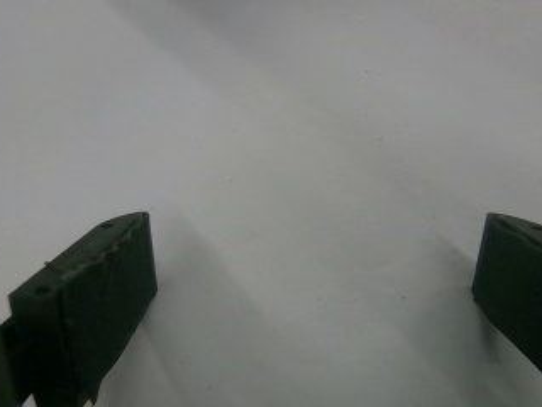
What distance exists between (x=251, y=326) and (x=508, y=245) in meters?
0.064

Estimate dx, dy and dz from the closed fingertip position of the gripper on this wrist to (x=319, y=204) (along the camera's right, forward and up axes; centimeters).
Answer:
(0.4, 0.2, 0.6)

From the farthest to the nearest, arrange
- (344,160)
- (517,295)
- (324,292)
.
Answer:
(344,160)
(324,292)
(517,295)

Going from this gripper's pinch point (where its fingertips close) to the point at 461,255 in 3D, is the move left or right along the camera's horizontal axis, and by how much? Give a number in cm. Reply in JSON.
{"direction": "right", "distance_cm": 4.4}

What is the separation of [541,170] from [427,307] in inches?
2.50

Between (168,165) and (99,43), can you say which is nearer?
(168,165)

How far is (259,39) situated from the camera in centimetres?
14.9

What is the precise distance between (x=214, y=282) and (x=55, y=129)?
3.21 inches

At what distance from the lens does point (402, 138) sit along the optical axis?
126 millimetres

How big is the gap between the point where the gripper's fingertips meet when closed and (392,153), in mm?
39

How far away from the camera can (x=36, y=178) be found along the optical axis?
0.122 m

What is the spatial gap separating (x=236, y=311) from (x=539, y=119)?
0.406 ft

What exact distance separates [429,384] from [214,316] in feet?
0.188

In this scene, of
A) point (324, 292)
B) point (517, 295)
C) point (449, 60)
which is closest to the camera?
point (517, 295)

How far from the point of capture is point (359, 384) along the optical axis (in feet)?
0.299

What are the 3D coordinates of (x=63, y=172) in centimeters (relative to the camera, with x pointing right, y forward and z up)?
(-6.8, 12.3, 1.0)

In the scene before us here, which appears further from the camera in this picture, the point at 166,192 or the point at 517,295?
the point at 166,192

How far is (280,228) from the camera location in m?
0.111

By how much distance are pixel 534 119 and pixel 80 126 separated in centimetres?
16.1

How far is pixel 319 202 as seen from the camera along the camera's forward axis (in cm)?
11.5

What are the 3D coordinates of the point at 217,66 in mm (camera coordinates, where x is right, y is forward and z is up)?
(-20, 142, 53)

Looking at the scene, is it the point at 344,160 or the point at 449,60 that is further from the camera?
the point at 449,60

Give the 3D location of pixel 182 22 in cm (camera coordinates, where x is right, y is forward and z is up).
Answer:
(-3.7, 15.4, 7.6)

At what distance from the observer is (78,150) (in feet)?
0.414

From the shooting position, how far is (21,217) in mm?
115

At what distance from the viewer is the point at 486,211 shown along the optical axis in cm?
11.2

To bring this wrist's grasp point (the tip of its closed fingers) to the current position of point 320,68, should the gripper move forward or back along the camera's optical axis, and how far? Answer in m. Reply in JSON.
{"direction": "forward", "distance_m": 0.029}
